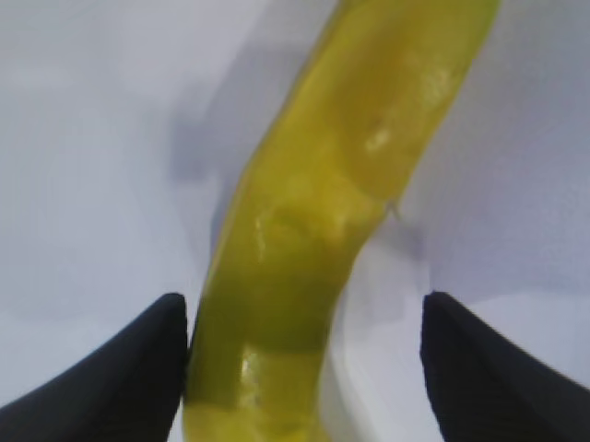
How much should the hand move up or down, in its own frame, to line up with the banana at pixel x=324, y=202, in centimetres?
up: 3.8 cm
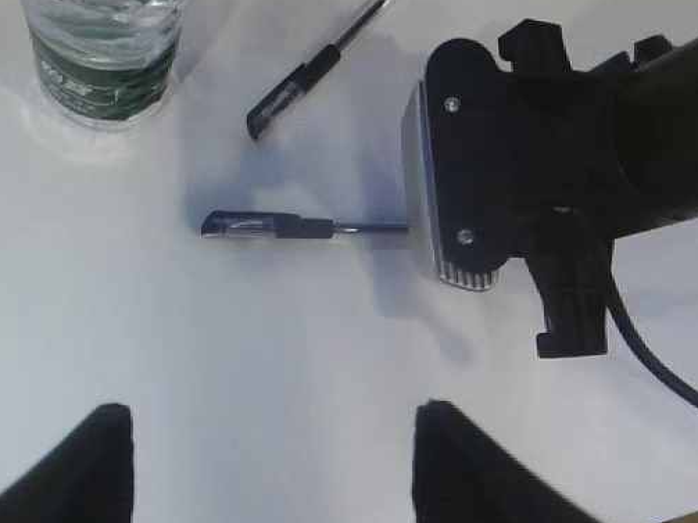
How much should the hand move up or down, in its own frame, to line up with the bottle, in centimetres?
up: 6.3 cm
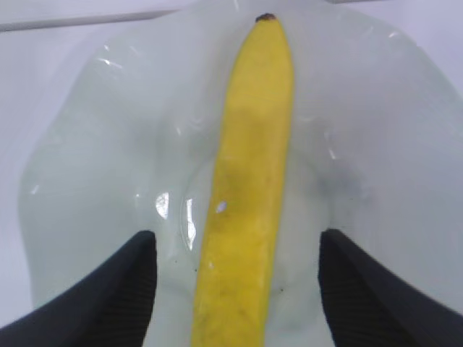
How much should the hand move up or down, in its own frame, to line up with the plate at pixel x=109, y=144, in centimetres?
up: 1.3 cm
